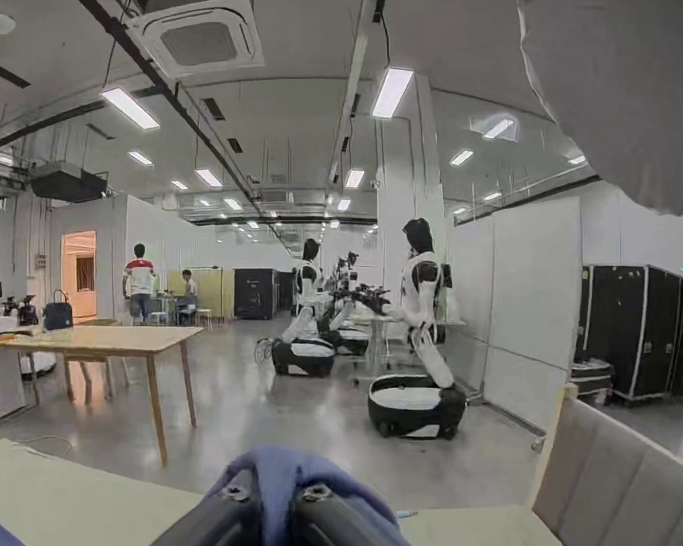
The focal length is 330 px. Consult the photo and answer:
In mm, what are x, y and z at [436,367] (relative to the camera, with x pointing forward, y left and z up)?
(2228, -699, -646)

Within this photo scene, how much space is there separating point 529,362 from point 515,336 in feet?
0.858

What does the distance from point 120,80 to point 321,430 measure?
6.066m

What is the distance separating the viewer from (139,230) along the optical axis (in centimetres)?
637.0

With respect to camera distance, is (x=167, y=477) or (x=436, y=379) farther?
(x=436, y=379)

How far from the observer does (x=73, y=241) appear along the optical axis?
19.421 ft

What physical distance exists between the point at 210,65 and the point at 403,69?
199.2 centimetres

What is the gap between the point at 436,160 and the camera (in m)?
5.748

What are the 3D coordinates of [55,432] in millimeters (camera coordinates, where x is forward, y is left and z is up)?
(1508, 2047, -1081)

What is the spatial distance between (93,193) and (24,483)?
7.199 metres

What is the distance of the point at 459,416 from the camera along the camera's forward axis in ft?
6.839

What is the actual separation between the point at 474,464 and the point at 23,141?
9.298 meters

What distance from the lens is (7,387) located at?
1.519m

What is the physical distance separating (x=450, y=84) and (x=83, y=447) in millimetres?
7567

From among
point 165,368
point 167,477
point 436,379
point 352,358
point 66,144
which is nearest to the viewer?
point 167,477

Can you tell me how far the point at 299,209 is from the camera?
8823 mm

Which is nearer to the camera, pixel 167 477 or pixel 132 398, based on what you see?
pixel 167 477

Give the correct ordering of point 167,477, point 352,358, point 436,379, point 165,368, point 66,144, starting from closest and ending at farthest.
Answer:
point 167,477 < point 436,379 < point 165,368 < point 352,358 < point 66,144

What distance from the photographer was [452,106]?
639.8 cm

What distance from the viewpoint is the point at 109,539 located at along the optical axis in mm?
441

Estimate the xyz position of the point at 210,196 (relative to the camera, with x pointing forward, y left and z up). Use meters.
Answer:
(7.919, 3.283, 2.096)

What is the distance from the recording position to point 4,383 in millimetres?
1500
